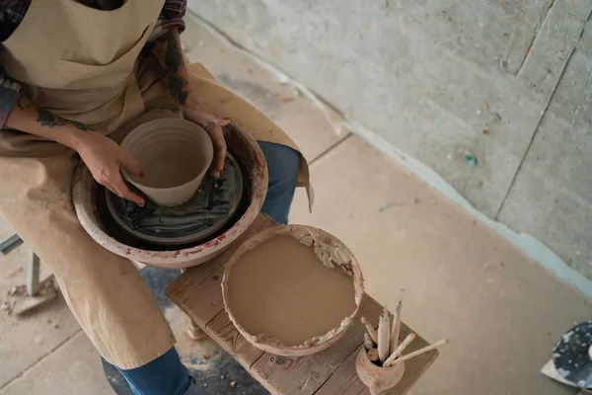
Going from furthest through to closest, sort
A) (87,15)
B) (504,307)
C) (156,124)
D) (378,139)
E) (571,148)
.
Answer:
(378,139)
(504,307)
(571,148)
(156,124)
(87,15)

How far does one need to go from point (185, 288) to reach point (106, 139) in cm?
38

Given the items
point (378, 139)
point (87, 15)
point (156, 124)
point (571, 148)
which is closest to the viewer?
point (87, 15)

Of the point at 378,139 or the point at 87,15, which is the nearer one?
the point at 87,15

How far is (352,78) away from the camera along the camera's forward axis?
224 centimetres

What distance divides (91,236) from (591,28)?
1.30m

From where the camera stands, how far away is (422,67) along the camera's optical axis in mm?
1916

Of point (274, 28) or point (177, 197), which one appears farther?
point (274, 28)

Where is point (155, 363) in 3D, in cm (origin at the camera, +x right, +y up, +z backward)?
(-33, -39, -133)

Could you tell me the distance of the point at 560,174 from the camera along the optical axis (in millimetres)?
1760

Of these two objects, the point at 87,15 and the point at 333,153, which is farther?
the point at 333,153

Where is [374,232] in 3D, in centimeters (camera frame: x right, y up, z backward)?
(30, -13, -216)

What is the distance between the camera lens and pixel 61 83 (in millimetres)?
1212

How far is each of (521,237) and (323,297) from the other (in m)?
1.16

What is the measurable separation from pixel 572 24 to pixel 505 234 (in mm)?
893

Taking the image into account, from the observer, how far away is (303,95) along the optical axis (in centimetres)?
256

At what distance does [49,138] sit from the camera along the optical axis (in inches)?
49.7

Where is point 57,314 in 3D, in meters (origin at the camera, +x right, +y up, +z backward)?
(-0.83, -0.41, -1.96)

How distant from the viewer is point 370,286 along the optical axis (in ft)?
6.65

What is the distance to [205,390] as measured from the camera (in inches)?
69.5

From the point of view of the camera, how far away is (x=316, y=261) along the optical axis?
1245mm

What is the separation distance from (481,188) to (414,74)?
0.48 meters

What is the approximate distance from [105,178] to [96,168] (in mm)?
28
